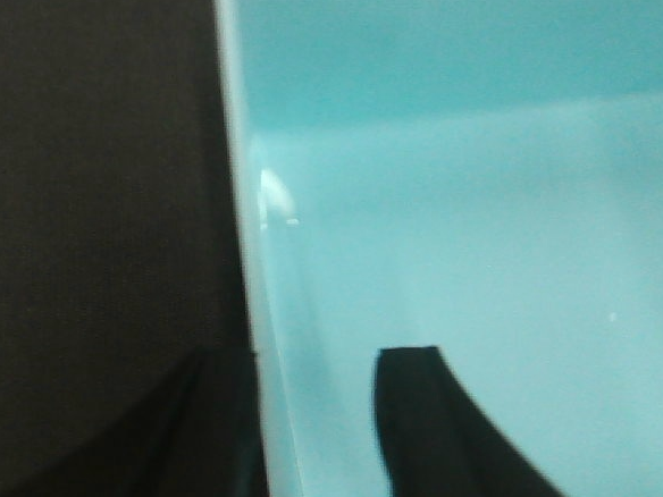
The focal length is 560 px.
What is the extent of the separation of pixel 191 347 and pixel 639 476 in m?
0.189

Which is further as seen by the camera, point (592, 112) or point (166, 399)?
point (592, 112)

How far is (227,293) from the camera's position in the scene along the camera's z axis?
249 millimetres

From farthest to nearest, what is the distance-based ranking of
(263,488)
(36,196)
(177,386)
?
(36,196), (263,488), (177,386)

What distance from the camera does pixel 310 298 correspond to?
231mm

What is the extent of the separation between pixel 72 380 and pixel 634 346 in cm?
23.3

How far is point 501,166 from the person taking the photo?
0.836 feet

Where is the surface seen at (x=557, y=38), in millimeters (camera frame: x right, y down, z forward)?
(90, -84, 226)

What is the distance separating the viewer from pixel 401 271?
23.7 cm

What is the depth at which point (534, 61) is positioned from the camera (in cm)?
23.5

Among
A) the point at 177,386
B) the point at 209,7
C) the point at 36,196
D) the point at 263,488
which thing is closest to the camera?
the point at 177,386

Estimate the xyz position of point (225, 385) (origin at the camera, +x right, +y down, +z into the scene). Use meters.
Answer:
(-0.017, 0.022, 0.092)

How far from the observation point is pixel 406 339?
0.232 metres

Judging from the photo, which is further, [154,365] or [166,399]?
[154,365]

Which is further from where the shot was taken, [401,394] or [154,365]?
[154,365]

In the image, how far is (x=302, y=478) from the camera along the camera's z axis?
22.1 cm

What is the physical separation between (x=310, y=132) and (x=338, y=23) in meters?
0.063

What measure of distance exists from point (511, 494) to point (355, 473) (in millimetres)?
162

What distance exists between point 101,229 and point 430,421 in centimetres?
20.7

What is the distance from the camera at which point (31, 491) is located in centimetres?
6.6

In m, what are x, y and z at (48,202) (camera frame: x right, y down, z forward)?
(-0.128, -0.021, 0.252)

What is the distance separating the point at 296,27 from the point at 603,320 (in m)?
0.175

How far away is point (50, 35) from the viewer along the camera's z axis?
28.6 centimetres
